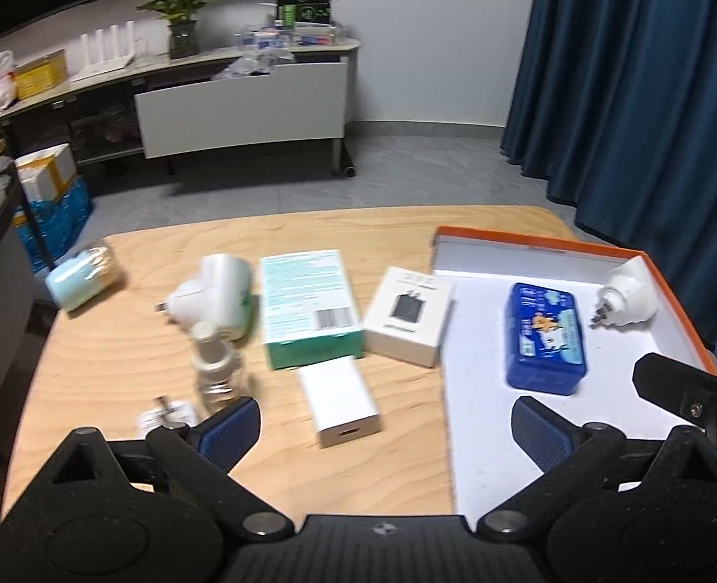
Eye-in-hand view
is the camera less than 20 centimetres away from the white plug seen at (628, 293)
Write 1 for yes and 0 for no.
0
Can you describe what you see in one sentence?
Beyond my black gripper, a table holds small boxes, white plug-like items, a small clear bottle and a white tray with an orange rim, with a curtain and furniture in the background.
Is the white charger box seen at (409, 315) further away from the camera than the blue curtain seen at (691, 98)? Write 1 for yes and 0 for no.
0
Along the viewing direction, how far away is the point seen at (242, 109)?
104.3 centimetres
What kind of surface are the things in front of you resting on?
A light wooden tabletop
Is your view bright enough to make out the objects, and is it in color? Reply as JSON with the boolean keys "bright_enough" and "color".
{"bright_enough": true, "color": true}
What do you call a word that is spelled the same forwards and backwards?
It is called a palindrome.
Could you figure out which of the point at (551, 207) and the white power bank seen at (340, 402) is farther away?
The point at (551, 207)
